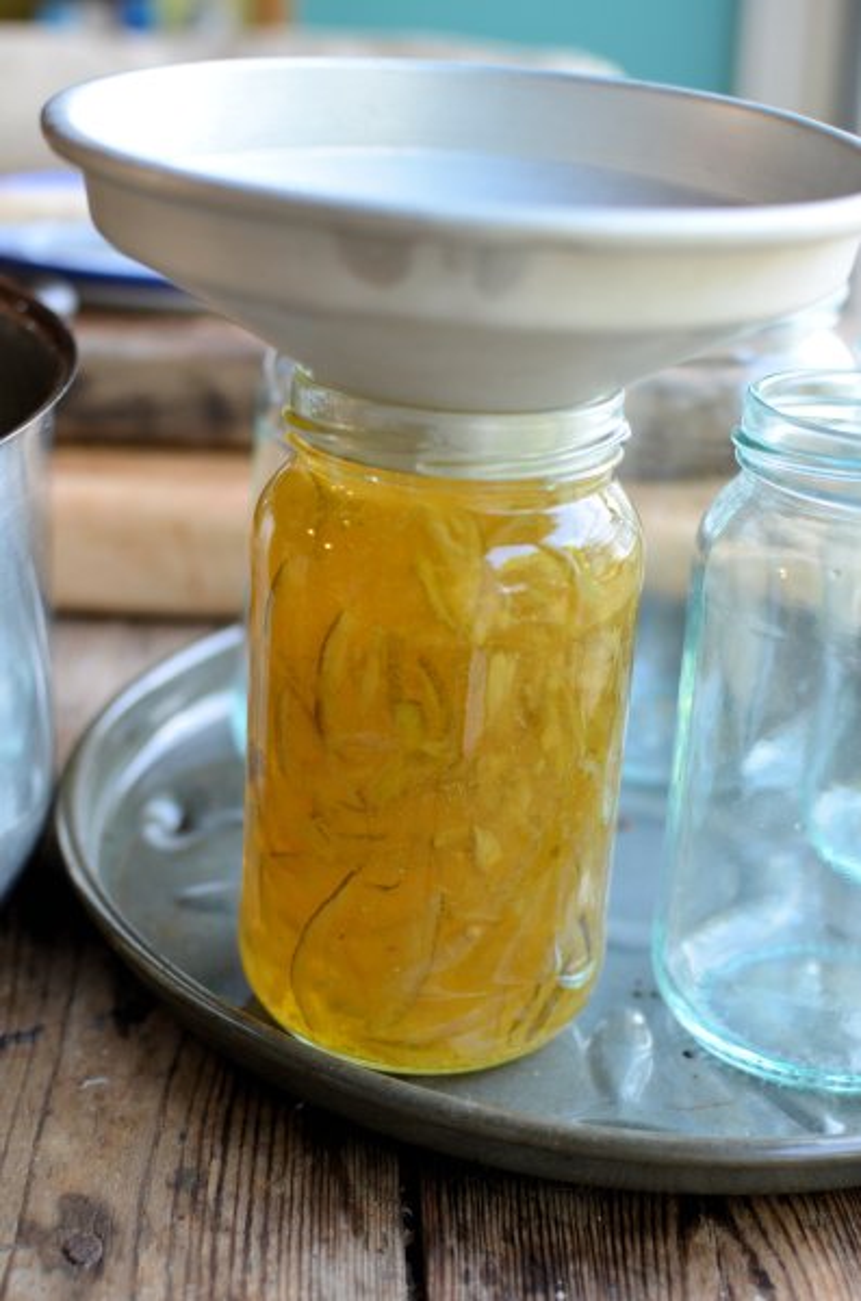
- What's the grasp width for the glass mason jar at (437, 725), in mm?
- 71 mm
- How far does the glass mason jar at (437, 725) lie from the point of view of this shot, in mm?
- The camera is 503 mm from the glass mason jar at (437, 725).
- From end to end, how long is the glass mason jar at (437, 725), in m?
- It measures roughly 0.126 m.
